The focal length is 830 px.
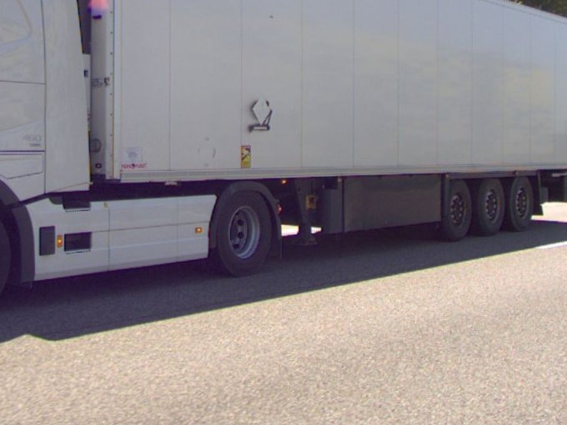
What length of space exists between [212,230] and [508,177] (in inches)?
312

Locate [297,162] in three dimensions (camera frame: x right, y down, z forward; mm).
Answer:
(125, -593, 10484)

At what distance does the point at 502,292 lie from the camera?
916 centimetres

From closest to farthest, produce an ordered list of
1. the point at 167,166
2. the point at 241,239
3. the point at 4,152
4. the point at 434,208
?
the point at 4,152, the point at 167,166, the point at 241,239, the point at 434,208

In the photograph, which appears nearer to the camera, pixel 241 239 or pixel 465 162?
pixel 241 239

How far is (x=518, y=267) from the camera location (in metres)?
11.1

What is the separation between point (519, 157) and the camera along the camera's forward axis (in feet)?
51.5

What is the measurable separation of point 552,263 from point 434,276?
6.93ft

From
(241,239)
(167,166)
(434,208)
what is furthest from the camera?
(434,208)

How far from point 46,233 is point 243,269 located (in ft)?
9.34

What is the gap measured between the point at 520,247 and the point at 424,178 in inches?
61.6

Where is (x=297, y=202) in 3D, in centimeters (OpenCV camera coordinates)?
(12, -13, 1045)

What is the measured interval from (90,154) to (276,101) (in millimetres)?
2948

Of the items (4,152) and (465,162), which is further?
(465,162)

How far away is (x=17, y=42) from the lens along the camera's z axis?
23.1ft

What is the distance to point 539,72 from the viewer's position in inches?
647

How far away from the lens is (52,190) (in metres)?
7.37

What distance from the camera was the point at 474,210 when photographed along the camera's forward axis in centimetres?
1485

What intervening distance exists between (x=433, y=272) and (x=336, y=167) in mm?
1778

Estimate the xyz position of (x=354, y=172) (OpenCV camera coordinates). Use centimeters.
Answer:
(87, -51, 1143)

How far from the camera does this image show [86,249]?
780cm

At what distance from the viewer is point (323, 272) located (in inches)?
396

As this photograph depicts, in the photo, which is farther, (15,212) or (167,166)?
(167,166)
